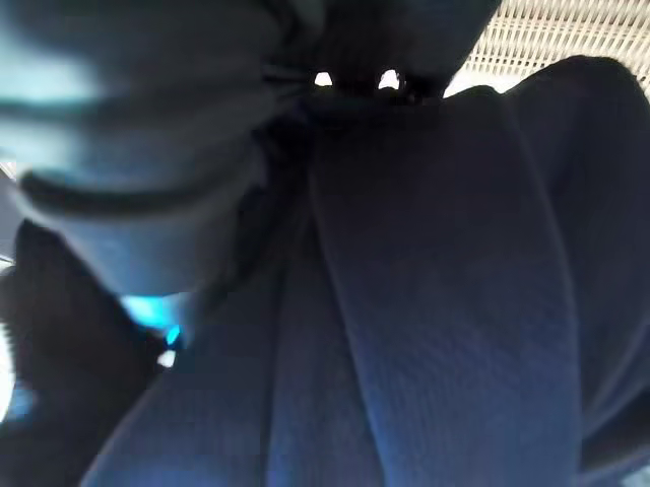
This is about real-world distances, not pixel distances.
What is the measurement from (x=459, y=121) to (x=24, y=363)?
0.116 m

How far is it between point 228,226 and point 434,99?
0.057 metres

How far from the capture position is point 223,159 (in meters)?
0.055

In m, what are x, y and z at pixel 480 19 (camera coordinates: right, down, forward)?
(0.037, -0.051, 0.068)

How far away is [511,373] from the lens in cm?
5.7

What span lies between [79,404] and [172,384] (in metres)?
0.035

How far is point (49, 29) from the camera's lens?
3.5cm

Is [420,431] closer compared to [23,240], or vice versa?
[420,431]

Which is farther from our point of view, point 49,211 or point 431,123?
point 431,123

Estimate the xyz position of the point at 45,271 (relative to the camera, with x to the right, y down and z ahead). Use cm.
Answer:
(-6.6, 0.3, 8.0)

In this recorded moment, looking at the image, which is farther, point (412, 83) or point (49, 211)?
point (412, 83)

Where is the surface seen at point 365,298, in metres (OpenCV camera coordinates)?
(0.010, 0.008, 0.061)

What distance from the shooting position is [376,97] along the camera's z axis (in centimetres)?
8.6

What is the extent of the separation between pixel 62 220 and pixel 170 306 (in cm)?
2.7

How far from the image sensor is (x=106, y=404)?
0.264 ft

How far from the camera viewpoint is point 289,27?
5.6 cm

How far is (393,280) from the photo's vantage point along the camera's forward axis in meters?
0.061

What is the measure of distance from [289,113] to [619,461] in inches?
4.33

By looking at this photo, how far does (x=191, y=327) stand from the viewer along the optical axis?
0.071 meters

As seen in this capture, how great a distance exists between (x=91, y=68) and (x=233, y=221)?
0.031m

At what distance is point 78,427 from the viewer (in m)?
0.077
